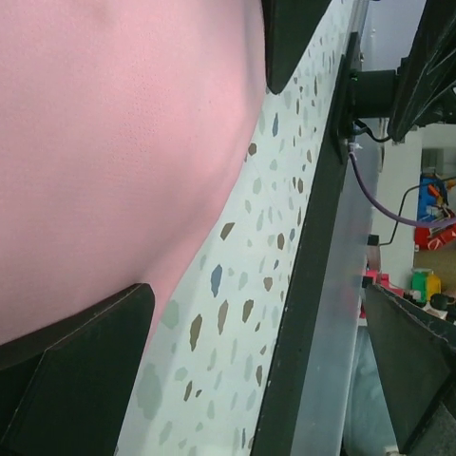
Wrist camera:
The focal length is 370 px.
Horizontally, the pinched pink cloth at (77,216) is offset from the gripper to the left.
